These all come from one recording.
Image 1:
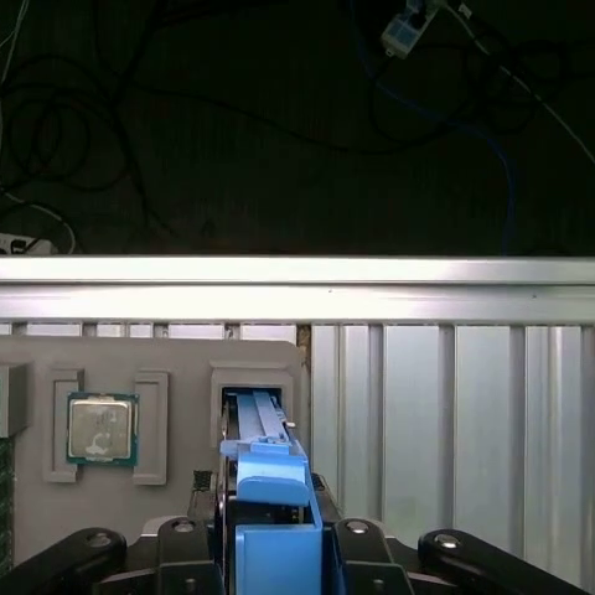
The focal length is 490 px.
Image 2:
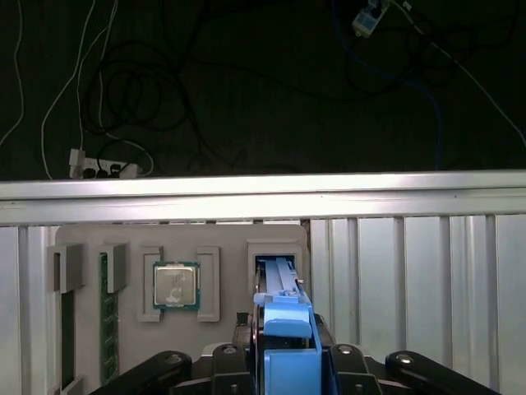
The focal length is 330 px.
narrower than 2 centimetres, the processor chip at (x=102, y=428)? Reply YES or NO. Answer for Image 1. NO
